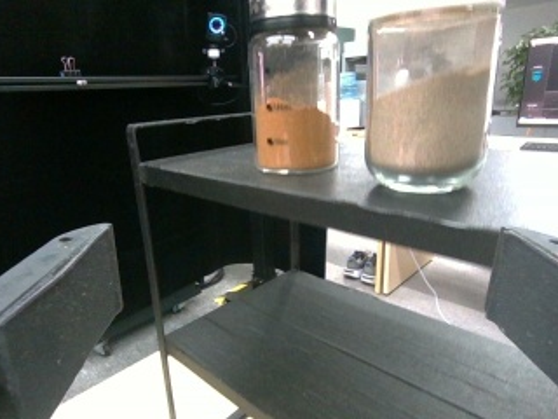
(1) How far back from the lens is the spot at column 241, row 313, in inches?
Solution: Maybe 15.0in.
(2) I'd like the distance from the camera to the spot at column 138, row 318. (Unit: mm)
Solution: 1446mm.
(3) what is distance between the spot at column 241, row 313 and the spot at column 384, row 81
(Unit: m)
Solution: Somewhere around 0.278m.
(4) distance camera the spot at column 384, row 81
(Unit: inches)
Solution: Roughly 6.9in.
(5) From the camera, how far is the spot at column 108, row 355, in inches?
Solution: Roughly 52.9in.
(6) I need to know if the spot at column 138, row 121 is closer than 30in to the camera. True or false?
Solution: False.
